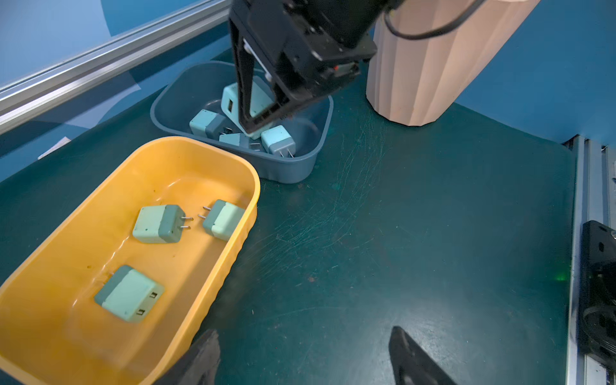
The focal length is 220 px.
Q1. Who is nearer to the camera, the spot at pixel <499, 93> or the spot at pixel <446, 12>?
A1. The spot at pixel <446, 12>

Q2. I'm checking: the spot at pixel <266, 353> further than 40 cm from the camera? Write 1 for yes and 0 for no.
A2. 0

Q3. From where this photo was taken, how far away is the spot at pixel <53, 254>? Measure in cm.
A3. 19.2 cm

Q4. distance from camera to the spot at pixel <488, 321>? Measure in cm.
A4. 25.0 cm

